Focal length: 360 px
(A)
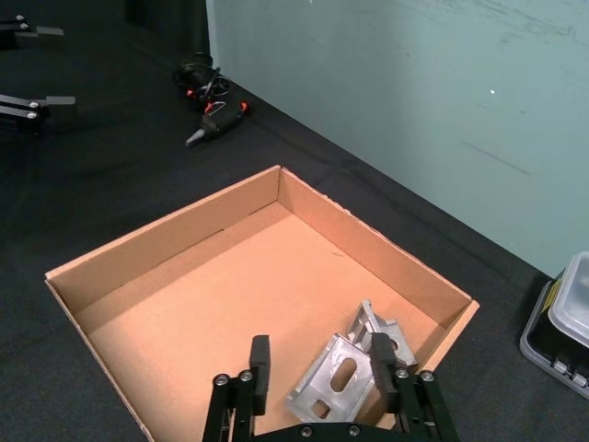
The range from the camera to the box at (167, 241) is 27.6 centimetres.
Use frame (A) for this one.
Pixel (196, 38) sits 92.4 centimetres from the camera.
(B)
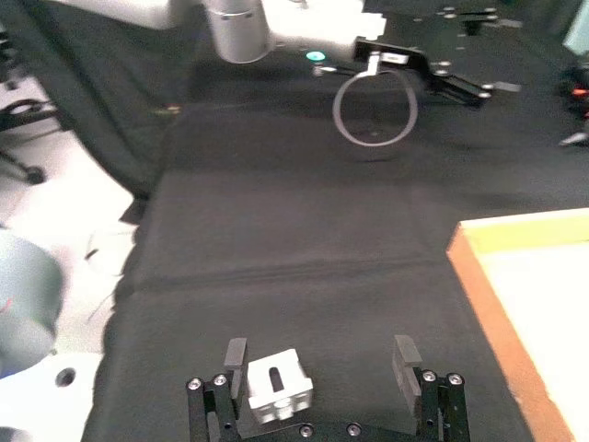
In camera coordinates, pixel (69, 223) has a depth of 121.8 centimetres.
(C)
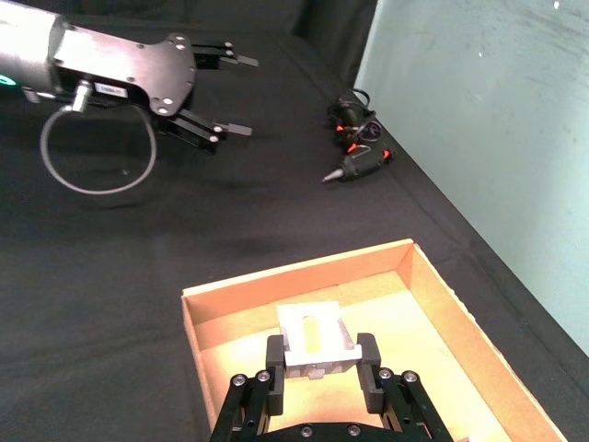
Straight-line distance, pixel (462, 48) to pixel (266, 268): 66.2 centimetres.
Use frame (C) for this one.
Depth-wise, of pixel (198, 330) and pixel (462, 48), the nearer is pixel (198, 330).
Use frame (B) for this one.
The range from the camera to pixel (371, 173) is 38.1 centimetres.
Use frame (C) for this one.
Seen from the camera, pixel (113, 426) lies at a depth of 21.3 centimetres.
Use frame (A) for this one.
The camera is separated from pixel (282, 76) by 87.1 centimetres.
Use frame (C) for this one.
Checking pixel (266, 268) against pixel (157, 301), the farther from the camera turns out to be pixel (266, 268).
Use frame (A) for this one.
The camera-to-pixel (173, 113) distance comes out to 45.7 centimetres.
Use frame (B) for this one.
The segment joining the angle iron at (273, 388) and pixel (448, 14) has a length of 35.4 centimetres.
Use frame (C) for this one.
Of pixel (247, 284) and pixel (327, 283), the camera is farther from pixel (327, 283).
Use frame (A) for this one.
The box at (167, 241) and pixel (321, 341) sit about 13.7 centimetres from each other.
